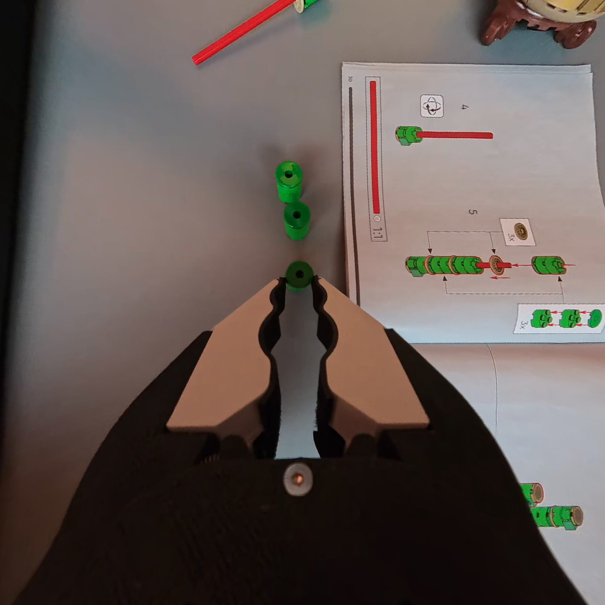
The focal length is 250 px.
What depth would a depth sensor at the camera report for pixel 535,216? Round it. 0.17 m
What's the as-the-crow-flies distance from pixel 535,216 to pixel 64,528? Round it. 0.25 m
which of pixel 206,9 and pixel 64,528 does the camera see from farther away pixel 206,9
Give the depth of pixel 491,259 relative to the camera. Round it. 0.16 m
